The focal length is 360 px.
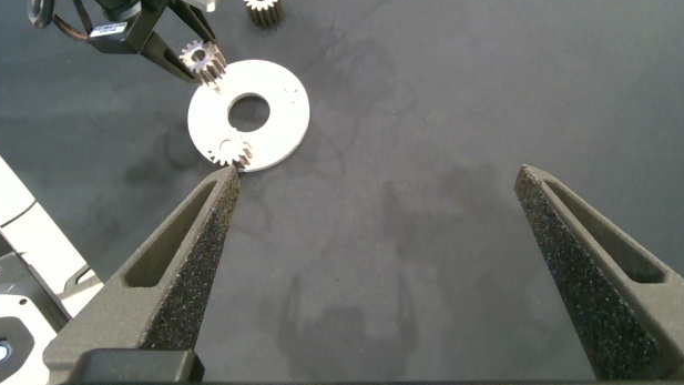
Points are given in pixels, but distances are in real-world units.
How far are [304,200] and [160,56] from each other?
18.9 centimetres

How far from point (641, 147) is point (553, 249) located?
40.3 centimetres

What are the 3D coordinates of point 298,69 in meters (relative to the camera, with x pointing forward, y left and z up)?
(0.431, 0.052, 0.147)

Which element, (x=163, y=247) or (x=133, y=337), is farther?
(x=163, y=247)

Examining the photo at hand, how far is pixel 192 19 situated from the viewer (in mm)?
333

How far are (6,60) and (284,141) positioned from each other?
1.223 feet

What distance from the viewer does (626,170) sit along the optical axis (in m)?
0.39

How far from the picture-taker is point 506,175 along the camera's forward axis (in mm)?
386

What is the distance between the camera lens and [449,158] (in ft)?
1.29

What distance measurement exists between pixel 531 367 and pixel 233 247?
0.31m

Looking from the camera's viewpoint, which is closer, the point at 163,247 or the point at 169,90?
the point at 163,247

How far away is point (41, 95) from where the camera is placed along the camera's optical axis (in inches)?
17.02

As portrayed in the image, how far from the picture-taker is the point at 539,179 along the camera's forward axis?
0.11m

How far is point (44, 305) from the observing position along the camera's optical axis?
1.337ft

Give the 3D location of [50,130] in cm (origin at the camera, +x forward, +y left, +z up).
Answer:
(41.9, 34.1, 7.2)

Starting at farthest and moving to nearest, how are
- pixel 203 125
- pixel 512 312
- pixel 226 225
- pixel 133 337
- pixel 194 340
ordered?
pixel 203 125 > pixel 512 312 > pixel 226 225 > pixel 194 340 > pixel 133 337

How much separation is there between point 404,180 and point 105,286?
0.33 meters

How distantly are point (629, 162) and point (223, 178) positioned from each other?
445mm

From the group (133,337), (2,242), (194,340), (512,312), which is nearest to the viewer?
(133,337)

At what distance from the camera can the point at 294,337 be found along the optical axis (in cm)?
34.7

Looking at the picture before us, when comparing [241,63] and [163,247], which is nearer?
[163,247]

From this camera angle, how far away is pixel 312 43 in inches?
17.33

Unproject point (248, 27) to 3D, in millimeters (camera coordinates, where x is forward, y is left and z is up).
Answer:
(450, 117, 207)
